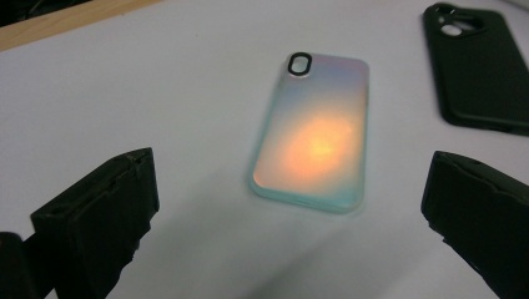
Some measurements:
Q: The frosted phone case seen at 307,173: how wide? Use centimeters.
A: 7.7 cm.
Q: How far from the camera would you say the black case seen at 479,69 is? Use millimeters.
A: 233 mm.
